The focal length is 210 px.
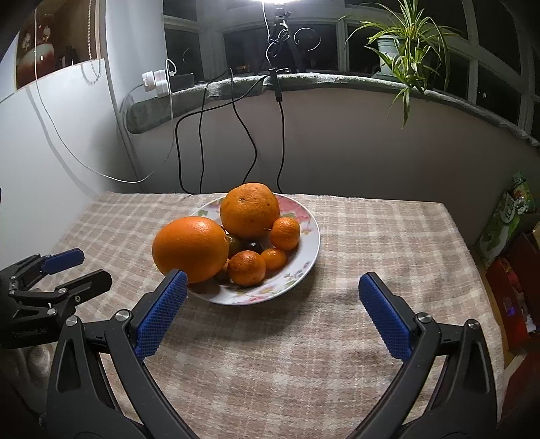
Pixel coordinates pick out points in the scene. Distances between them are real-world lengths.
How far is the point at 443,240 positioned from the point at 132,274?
17.78 inches

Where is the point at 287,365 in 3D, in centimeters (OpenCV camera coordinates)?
(1.3, 13.2, 14.5)

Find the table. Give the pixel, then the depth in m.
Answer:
(303, 355), 0.152 m

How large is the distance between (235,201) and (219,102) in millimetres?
273

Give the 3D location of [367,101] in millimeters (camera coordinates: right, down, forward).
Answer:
(188, -219, 333)

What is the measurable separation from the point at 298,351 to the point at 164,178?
1.878 ft

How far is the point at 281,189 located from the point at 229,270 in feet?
1.080

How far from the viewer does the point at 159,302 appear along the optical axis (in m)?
0.076

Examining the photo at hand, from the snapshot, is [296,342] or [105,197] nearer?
[296,342]

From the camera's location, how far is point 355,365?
13.5 cm

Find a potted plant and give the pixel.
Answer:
[401,51]

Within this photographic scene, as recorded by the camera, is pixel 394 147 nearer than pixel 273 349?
No

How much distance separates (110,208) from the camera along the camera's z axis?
37.5 centimetres

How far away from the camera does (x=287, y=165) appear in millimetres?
460

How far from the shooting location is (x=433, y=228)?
24.9 cm

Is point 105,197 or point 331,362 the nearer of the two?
point 331,362

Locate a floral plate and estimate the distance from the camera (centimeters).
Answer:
(305, 236), 23.8 centimeters

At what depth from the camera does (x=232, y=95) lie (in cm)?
36.9

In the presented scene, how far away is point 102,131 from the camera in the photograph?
0.407 meters

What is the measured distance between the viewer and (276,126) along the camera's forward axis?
0.408 meters
